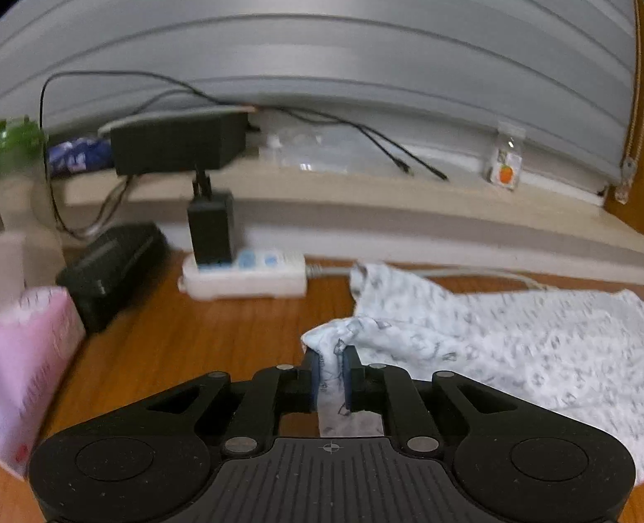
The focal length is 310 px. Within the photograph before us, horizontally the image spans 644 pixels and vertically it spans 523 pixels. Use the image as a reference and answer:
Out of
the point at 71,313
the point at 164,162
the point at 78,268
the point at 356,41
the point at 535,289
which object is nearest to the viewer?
the point at 71,313

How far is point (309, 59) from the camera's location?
0.318 metres

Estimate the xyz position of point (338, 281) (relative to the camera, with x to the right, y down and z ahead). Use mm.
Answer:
(18, 22, 337)

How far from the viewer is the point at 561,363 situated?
0.224 metres

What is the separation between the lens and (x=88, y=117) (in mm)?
320

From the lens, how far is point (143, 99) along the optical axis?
0.319 meters

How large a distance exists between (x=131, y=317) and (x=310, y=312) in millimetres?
179

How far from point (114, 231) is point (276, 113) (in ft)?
0.804

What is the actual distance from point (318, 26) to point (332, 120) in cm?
12.7

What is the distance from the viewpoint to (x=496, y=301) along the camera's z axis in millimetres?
317

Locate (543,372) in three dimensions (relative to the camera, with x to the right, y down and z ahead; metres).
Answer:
(0.199, 0.098, 0.215)

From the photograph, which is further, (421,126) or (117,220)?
(421,126)

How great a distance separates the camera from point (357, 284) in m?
0.283

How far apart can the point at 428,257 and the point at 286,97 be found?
26.7cm

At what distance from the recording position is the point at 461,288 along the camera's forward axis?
1.125 feet

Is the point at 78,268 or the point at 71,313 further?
the point at 78,268

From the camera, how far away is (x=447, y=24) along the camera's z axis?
28.6cm

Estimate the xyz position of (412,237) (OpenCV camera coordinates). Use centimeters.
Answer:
(11.2, -3.0, 37.2)

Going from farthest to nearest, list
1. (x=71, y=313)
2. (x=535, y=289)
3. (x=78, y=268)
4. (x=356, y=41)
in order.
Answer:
(x=535, y=289), (x=356, y=41), (x=78, y=268), (x=71, y=313)

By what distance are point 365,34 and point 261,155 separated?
199 mm

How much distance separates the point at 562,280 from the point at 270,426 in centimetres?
50.2

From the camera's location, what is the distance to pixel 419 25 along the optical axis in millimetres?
291

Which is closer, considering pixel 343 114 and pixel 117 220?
pixel 117 220
